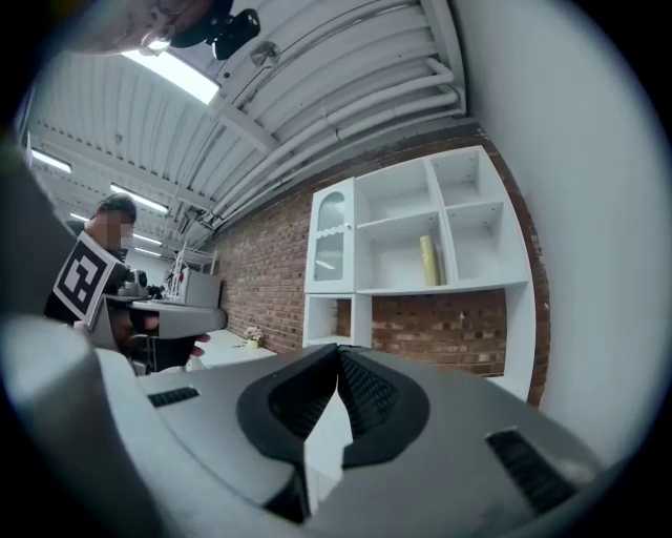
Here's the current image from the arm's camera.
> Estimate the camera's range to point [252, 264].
Roughly 183.6 centimeters
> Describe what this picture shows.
A wide-angle view past a gripper's dark jaws shows a room with a brick wall, white shelving, a white ceiling with pipes and lights, and a person on the left beside a black and white square marker.
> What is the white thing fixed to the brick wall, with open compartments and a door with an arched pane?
It is a white wall cabinet with open shelves.
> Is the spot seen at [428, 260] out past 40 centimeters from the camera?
Yes
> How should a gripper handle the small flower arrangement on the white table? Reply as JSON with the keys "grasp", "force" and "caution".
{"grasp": "hold it by the base rather than the blooms", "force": "gentle", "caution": "keep it upright and avoid crushing the flowers"}
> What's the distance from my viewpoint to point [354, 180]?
Roughly 84.5 centimeters
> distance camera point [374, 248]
Roughly 96.1 centimeters
